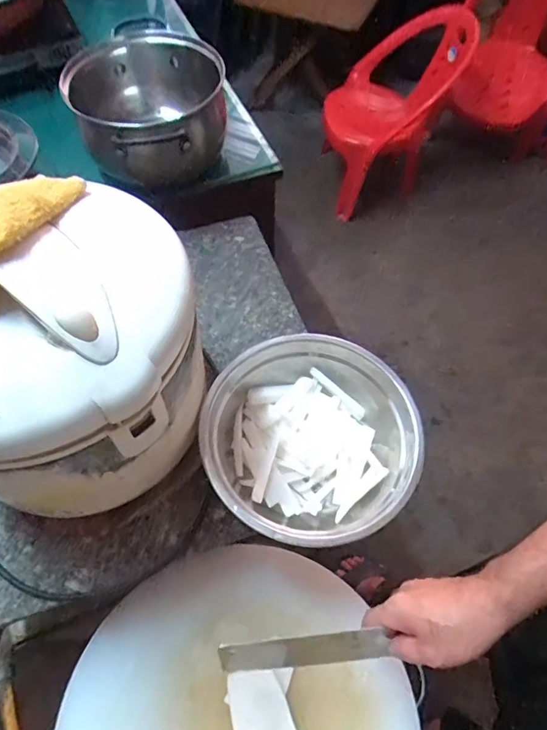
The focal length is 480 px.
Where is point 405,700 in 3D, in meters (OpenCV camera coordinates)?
(0.144, 0.364, 0.510)

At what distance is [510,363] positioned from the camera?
1.59 meters

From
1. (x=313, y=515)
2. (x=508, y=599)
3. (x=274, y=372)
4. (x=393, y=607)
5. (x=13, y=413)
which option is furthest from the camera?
(x=274, y=372)

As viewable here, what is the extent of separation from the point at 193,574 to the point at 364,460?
23.5 centimetres

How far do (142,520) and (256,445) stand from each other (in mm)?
146

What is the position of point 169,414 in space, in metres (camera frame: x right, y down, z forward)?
(-0.090, 0.043, 0.417)

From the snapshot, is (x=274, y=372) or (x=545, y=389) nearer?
(x=274, y=372)

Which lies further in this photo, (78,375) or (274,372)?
(274,372)

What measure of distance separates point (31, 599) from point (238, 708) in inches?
9.29

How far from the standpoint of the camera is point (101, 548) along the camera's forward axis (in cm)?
50.1

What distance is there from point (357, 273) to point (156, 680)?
156.0 centimetres

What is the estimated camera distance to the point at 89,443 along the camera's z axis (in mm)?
357

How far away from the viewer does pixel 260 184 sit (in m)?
0.81

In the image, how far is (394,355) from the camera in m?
1.52

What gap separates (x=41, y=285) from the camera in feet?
1.12

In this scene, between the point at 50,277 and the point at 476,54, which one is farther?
the point at 476,54

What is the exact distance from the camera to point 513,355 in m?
1.59

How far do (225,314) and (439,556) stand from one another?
2.992 feet

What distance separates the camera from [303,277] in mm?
1704

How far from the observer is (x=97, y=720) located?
47.1cm

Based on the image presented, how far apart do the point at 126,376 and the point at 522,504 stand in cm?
132.9

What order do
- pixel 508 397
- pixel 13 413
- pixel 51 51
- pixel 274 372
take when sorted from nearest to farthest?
pixel 13 413
pixel 274 372
pixel 51 51
pixel 508 397

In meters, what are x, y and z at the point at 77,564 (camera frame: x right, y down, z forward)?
(-0.203, 0.207, 0.493)
